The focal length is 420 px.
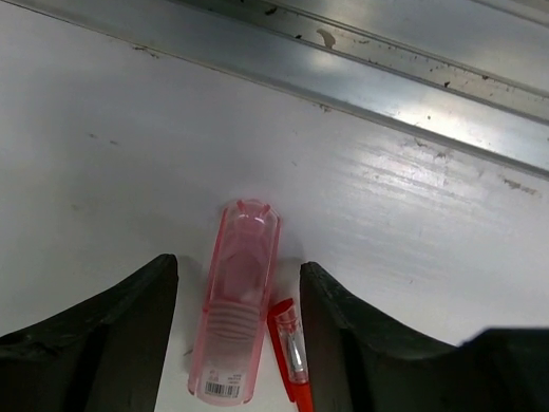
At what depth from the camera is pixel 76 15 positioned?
129 millimetres

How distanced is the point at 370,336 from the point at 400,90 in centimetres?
9.1

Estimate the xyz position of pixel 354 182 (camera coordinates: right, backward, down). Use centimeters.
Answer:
(2.8, -14.8, -0.8)

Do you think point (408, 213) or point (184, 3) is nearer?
point (184, 3)

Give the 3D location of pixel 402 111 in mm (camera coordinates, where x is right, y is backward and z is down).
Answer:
(43, -143, -32)

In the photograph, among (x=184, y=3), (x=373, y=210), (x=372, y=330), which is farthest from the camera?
(x=373, y=210)

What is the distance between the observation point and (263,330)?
16.0 cm

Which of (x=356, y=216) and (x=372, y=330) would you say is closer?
(x=372, y=330)

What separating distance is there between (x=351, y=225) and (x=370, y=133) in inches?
1.31

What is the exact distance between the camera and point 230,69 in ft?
0.445

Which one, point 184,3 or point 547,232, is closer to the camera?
point 184,3

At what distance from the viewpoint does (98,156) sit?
0.466 feet

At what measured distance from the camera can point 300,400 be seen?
170 mm

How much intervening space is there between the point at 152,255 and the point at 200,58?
2.84 inches

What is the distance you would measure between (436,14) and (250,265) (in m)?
0.103

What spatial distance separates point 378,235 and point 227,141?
6.4 cm

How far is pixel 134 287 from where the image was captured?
10.9cm

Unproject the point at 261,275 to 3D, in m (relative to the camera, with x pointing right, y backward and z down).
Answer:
(-0.005, -0.151, 0.025)

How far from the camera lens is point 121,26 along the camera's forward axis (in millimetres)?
130

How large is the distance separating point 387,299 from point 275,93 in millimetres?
89

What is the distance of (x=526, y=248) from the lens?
0.518 feet

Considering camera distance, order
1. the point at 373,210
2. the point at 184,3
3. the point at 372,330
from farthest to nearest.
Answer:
1. the point at 373,210
2. the point at 184,3
3. the point at 372,330

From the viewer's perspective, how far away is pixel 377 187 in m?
0.149
